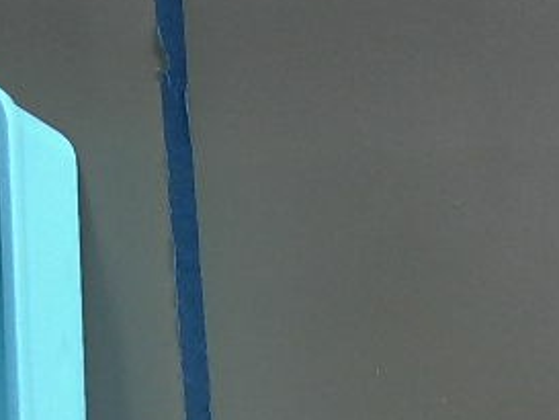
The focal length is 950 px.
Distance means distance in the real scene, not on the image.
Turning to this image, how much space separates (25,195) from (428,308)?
0.16 metres

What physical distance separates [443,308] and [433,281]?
0.035 ft

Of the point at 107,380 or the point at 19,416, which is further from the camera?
the point at 107,380

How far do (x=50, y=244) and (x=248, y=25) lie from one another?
11.3 cm

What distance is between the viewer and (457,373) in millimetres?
351

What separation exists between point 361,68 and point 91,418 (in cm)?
16.6

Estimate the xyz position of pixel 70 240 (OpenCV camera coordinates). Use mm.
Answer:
(-73, 11, 332)

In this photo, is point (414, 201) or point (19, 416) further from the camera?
point (414, 201)

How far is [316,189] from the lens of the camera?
35.2 cm

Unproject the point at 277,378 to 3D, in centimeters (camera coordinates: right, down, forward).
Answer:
(-0.1, 6.3, 35.4)

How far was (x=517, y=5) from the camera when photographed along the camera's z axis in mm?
347

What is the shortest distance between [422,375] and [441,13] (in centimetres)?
13.4

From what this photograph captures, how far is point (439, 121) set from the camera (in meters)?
0.35

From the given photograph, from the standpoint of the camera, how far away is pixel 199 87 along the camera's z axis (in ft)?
1.16

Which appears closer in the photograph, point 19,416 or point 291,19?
point 19,416

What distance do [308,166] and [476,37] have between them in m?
0.08

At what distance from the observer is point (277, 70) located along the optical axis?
0.35m

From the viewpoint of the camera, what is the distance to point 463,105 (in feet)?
1.14

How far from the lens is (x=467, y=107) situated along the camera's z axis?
349 millimetres

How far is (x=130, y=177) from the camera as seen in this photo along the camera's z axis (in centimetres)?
35.4

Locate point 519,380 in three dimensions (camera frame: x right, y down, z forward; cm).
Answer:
(9.0, 6.4, 35.0)
